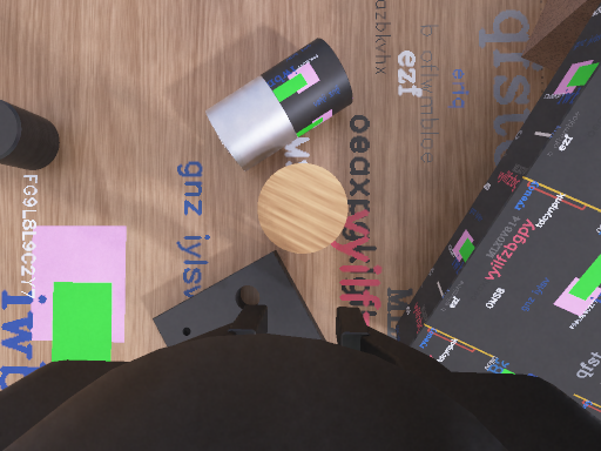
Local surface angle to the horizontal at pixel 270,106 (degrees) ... 12
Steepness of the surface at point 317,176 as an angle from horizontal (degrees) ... 0
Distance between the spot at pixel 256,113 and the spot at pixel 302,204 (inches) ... 1.7
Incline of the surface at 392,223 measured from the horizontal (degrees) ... 0
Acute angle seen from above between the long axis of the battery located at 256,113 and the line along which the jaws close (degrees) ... 33
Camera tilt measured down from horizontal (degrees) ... 87
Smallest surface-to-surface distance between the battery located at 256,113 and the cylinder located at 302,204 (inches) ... 0.5
